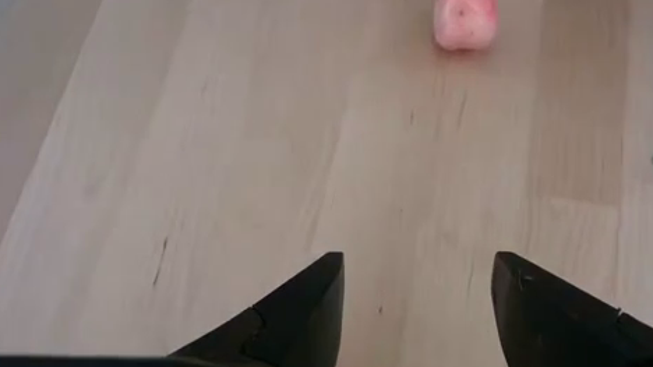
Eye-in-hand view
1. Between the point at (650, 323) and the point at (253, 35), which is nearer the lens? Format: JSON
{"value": "point at (650, 323)"}
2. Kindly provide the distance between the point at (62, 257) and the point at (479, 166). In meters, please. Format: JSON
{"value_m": 0.197}
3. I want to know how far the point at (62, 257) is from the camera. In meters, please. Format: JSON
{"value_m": 0.213}
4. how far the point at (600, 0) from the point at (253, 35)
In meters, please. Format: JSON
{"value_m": 0.190}
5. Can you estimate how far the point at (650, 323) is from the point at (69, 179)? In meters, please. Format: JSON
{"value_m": 0.276}
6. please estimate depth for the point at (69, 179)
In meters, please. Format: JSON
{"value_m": 0.224}
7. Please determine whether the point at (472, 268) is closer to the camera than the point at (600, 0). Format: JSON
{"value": true}
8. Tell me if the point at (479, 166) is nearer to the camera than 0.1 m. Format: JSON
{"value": false}
